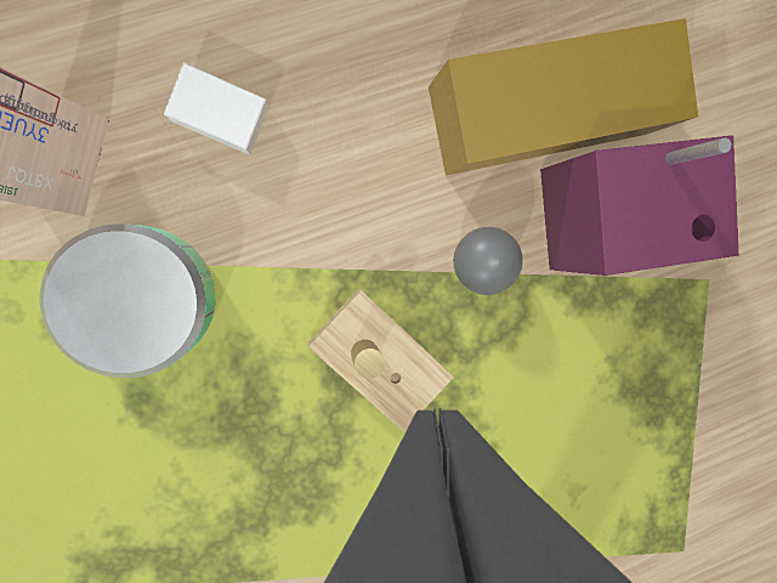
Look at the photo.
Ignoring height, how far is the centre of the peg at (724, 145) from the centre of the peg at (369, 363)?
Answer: Approx. 202 mm
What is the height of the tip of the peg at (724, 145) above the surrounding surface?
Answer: Approx. 36 mm
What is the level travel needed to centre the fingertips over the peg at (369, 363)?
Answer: Approx. 14 mm
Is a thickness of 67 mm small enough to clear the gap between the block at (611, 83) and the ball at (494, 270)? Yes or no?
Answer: No
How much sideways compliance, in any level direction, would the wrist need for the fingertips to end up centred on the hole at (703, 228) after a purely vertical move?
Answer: Approx. 197 mm
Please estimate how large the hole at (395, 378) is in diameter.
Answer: Approx. 7 mm
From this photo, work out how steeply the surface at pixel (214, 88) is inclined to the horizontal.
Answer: Approx. 0°
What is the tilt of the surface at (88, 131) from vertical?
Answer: Approx. 16°
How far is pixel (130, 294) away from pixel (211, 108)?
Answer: Approx. 113 mm
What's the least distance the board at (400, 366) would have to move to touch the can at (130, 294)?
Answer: Approx. 61 mm
